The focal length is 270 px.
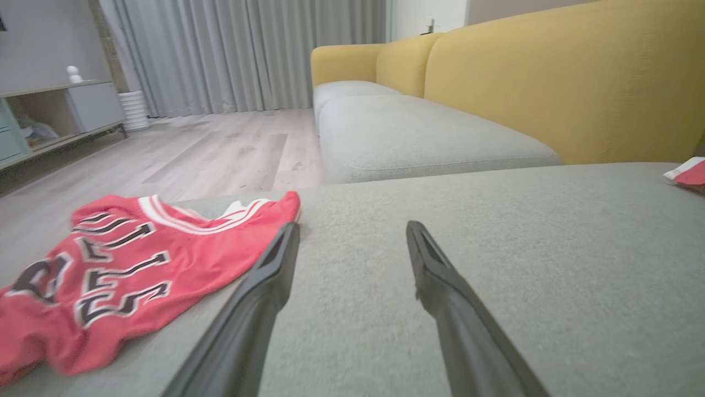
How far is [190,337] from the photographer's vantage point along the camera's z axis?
0.606 feet

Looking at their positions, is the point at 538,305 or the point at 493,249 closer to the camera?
the point at 538,305

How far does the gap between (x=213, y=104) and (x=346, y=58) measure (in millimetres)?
1879

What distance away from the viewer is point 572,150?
0.666m

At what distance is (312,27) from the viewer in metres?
3.133

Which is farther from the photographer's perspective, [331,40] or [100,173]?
[331,40]

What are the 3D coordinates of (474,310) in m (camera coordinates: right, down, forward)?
(0.030, 0.025, 0.066)

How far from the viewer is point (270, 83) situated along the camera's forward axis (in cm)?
334.2

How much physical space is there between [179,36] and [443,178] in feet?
12.593

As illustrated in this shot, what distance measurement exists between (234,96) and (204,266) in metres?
3.708

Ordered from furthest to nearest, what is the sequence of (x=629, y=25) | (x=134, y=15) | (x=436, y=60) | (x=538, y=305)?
1. (x=134, y=15)
2. (x=436, y=60)
3. (x=629, y=25)
4. (x=538, y=305)

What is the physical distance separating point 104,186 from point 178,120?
6.414ft

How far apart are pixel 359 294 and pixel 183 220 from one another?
0.221 metres

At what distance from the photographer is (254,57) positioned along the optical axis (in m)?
3.186

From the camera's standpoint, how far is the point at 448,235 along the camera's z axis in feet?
0.876

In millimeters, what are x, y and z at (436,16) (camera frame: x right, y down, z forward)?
(620, -1436, 1953)

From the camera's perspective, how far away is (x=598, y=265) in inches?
8.72

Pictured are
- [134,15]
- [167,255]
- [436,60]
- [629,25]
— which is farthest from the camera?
[134,15]

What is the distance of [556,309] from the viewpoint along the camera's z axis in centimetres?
18.9

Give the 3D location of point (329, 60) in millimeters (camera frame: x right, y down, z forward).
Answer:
(-223, -1438, 2567)

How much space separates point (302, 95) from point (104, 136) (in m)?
2.154

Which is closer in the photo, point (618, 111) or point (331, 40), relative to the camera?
point (618, 111)

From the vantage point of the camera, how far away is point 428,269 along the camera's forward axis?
0.272ft
